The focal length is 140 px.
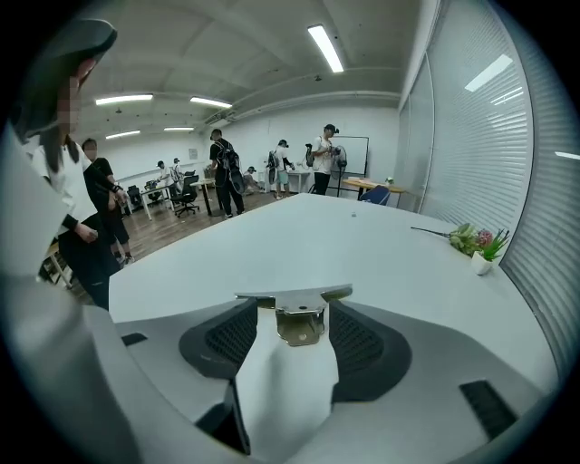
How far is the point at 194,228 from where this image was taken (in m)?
2.291

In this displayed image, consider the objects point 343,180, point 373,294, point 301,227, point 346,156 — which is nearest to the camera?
point 373,294

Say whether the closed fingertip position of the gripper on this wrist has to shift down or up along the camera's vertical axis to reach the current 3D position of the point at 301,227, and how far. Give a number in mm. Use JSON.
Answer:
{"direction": "up", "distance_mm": 73}

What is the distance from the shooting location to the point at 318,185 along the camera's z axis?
8.660ft

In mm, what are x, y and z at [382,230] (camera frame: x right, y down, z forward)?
(293, -9, 395)

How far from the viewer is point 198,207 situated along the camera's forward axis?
3.219 m

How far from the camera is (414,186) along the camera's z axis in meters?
1.304

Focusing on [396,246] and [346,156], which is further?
[346,156]

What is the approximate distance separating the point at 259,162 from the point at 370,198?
4559 millimetres

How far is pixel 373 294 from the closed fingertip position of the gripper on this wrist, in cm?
16.9

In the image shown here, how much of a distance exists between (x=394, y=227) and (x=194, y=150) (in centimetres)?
815.7

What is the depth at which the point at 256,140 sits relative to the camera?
4334 mm

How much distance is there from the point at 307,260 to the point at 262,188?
5.121m

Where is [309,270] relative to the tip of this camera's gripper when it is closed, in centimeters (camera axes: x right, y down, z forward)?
(4.0, 1.6, 14.1)

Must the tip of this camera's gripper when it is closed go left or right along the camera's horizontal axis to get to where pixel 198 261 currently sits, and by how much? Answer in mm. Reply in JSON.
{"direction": "left", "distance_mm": 198}

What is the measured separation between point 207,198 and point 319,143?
2644 mm

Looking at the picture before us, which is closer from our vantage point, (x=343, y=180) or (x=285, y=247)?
(x=285, y=247)

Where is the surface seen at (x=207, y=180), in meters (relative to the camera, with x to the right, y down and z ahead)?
(-1.662, -1.047, 2.377)

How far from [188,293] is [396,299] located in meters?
0.342

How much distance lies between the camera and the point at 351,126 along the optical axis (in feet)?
9.163

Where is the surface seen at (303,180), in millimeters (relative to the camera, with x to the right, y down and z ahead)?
(351, -1638, 4087)

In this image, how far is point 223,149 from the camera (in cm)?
188.7

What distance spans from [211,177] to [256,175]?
2609 millimetres

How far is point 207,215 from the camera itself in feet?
9.541

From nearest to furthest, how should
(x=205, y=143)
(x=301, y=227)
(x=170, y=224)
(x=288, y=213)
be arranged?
(x=301, y=227) → (x=288, y=213) → (x=170, y=224) → (x=205, y=143)

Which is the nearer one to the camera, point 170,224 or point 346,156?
point 170,224

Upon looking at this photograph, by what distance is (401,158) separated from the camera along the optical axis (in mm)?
2019
